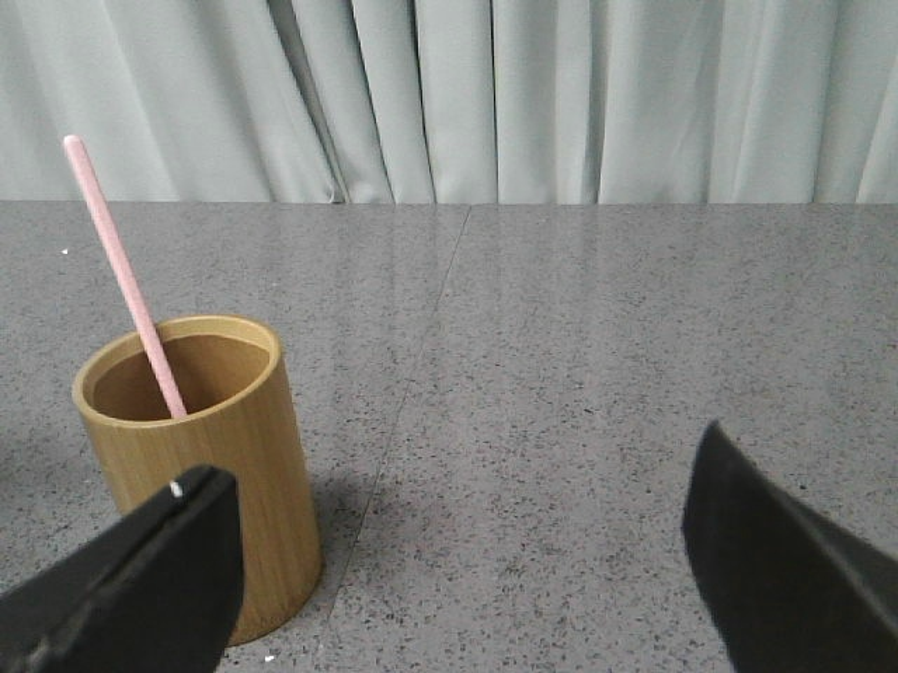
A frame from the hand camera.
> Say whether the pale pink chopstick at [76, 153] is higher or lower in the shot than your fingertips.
higher
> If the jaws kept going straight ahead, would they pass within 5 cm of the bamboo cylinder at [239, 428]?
no
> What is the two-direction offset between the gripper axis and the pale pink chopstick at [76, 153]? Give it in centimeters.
left: 16.1 cm / up: 3.3 cm
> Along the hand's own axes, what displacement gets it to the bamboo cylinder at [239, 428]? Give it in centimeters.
left: 8.4 cm / down: 6.3 cm / forward: 13.8 cm
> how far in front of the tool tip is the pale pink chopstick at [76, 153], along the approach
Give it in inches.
8.0 in
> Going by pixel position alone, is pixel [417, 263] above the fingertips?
yes
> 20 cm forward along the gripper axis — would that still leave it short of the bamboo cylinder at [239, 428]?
no
